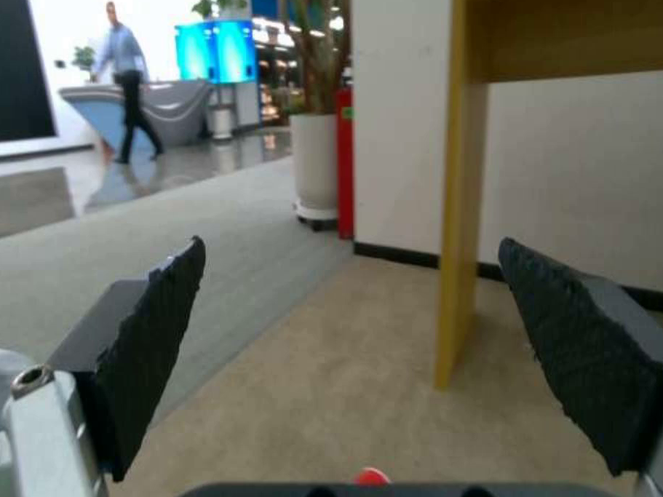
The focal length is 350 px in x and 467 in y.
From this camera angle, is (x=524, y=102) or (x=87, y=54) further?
(x=87, y=54)

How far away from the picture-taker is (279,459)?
735 millimetres

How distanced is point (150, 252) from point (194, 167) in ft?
7.920

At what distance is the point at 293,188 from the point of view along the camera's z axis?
292.6cm

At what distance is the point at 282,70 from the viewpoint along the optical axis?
21.239 ft

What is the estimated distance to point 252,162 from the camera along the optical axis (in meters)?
4.208

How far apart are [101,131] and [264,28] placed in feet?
9.858

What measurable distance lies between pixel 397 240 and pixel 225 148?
440.4cm

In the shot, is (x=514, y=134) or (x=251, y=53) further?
(x=251, y=53)

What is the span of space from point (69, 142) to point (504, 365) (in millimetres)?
5483

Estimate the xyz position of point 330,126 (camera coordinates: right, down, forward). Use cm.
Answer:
(-1.0, -48.6, 185.9)

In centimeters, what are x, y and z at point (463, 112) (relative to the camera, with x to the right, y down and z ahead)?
(29.0, -22.4, 76.7)

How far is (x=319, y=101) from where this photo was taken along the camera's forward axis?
6.338 feet

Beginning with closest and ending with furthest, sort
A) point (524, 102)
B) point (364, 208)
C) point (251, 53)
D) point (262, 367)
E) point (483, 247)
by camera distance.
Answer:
point (262, 367) < point (524, 102) < point (483, 247) < point (364, 208) < point (251, 53)

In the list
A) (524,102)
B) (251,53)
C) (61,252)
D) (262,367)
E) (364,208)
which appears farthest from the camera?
(251,53)

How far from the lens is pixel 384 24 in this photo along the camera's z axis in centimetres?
140.9

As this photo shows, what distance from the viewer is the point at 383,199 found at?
5.108 feet

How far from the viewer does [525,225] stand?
1.291 metres

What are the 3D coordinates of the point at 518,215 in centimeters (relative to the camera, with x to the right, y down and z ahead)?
(69.2, -9.3, 129.7)

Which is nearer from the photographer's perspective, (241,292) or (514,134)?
(514,134)

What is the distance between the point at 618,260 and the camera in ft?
3.800

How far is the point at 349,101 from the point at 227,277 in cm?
86.5

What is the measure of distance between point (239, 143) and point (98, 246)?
3851 millimetres
